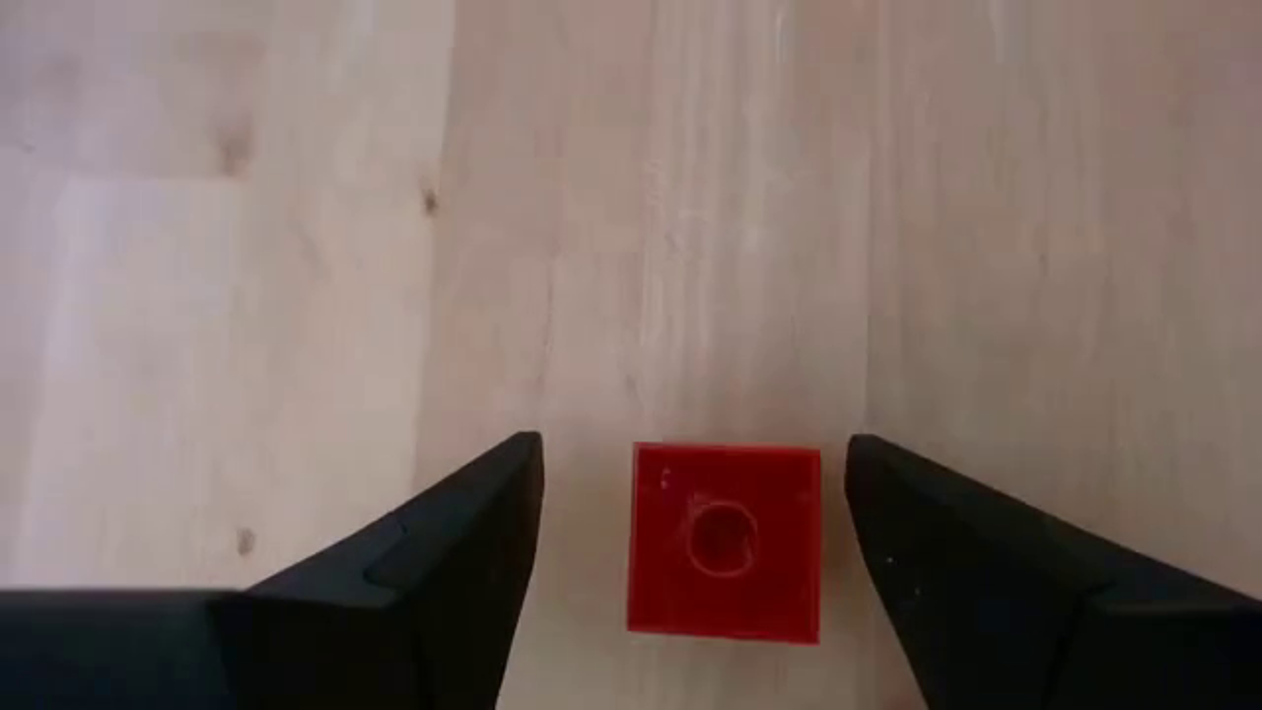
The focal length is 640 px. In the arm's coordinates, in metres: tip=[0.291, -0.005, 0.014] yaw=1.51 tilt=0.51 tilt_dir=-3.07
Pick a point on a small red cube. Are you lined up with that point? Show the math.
Small red cube: pixel (724, 547)
Spot straight below the gripper: (695, 472)
Offset right in the image ~ 0.005 m
Offset up in the image ~ -0.013 m
Image right, in the arm's axes = (cos(yaw), sin(yaw)) = (cos(1.51), sin(1.51)) = (0.061, 0.998)
Image up, in the arm's axes = (-sin(yaw), cos(yaw)) = (-0.998, 0.061)
Move = offset right * image right + offset up * image up = 0.005 * (0.061, 0.998) + (-0.013) * (-0.998, 0.061) = (0.013, 0.004) m
Goal = tip + move = (0.291, -0.005) + (0.013, 0.004) = (0.304, -0.001) m
Length of the move = sqrt(0.013**2 + 0.004**2) = 0.014 m
Lined up (within 0.02 m)? 0.014 < 0.02, so yes
